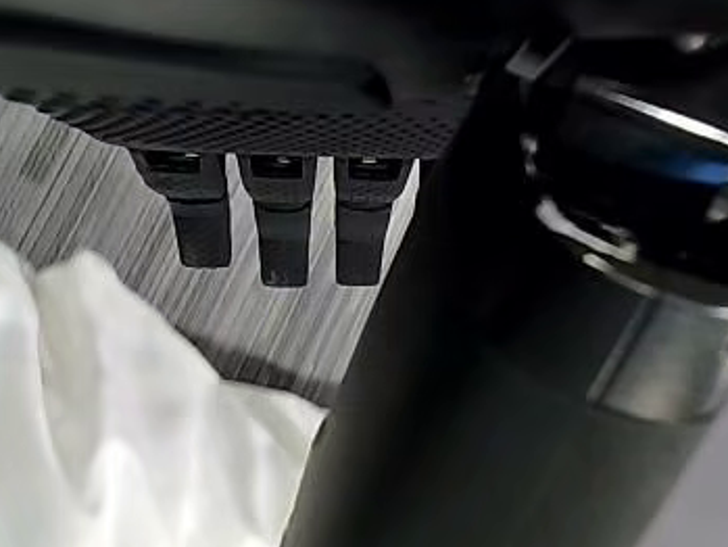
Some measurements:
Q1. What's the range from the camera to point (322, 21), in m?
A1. 0.057 metres

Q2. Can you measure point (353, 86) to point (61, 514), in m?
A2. 0.211 metres

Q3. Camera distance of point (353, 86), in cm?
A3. 6.6 centimetres

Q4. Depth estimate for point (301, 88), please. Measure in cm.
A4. 6.7 centimetres

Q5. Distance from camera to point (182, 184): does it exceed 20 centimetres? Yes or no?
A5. no

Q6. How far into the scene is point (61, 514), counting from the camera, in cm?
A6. 21.8 centimetres

